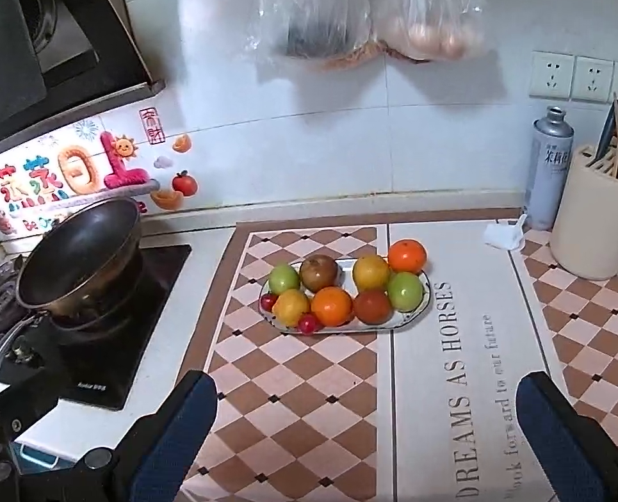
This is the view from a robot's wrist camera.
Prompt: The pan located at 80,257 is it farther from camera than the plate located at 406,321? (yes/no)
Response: yes

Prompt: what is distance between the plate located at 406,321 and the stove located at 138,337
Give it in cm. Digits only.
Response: 48.1

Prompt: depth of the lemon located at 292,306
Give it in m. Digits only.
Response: 0.592

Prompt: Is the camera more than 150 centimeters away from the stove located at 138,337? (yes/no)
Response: no

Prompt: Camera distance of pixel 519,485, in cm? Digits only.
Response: 36.9

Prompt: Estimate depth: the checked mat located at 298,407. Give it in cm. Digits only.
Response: 52.1

